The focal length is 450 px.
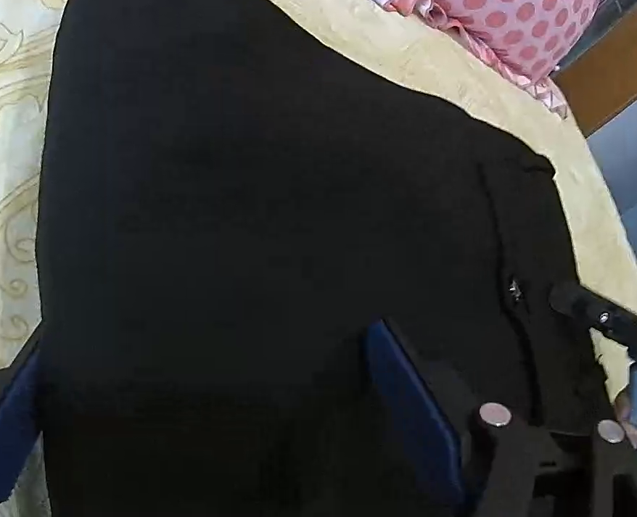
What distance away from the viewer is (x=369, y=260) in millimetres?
156

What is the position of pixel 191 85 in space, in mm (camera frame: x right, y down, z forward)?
(-41, -58, 137)

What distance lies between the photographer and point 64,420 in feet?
0.276

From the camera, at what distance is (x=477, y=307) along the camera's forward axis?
0.189 meters

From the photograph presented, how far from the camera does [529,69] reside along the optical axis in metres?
0.539

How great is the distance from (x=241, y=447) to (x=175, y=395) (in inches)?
0.85

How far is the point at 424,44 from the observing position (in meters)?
0.366

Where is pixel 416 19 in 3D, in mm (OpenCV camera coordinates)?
(106, -226, 388)

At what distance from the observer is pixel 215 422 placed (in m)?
0.104

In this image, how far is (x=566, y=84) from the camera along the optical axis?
1594 mm

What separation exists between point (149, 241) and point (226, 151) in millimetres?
42

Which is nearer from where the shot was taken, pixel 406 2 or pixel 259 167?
pixel 259 167

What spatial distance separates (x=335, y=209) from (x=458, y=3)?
399mm

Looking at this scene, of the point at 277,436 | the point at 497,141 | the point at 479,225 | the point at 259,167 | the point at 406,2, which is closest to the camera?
the point at 277,436

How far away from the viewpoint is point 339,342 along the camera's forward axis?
135 millimetres

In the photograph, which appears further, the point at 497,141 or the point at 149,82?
the point at 497,141

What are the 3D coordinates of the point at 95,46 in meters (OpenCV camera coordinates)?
(-0.072, -0.071, 0.123)

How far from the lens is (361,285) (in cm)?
15.0

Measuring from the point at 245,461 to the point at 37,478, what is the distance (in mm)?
55

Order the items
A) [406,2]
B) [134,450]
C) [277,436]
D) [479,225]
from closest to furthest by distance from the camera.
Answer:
[134,450] < [277,436] < [479,225] < [406,2]

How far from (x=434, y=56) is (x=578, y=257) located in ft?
0.799

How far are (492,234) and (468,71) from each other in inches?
10.49

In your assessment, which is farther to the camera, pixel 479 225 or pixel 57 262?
pixel 479 225
